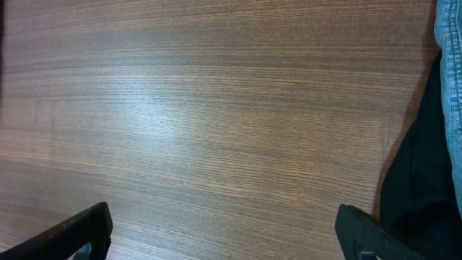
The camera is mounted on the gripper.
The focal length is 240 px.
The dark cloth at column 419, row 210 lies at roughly twenty-one centimetres from the camera.
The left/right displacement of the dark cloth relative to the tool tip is seventeen centimetres to the right.
